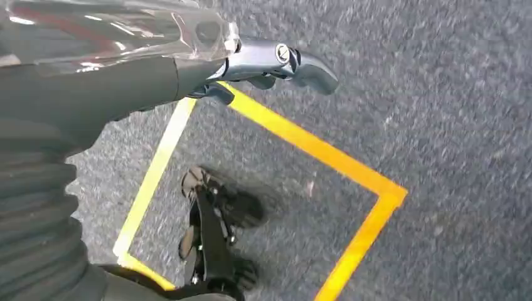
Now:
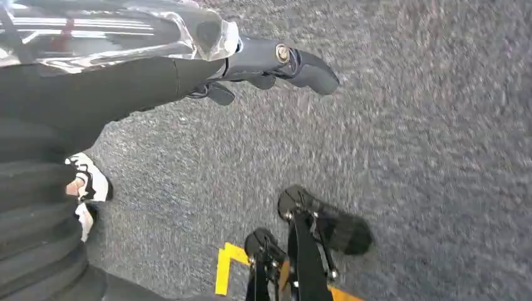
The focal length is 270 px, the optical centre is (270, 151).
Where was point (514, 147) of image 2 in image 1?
[385, 133]
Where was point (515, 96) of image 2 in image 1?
[385, 94]
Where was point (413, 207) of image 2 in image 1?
[316, 183]
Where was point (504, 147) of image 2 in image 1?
[379, 133]
